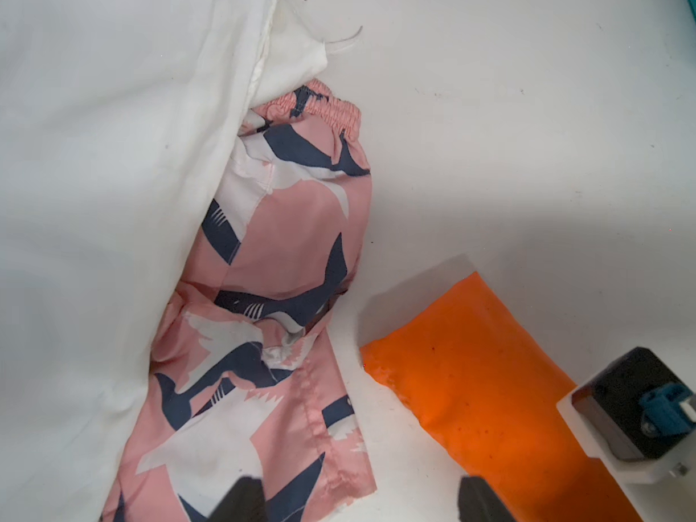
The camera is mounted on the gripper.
### Which side border of the image, left or right, has less space between it and the white shorts near 2,236? Return JSON.
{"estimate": "left"}

### Would a small pan to the left move the white shorts near 2,236 closer to the edge of the picture? Return JSON.
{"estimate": "no"}

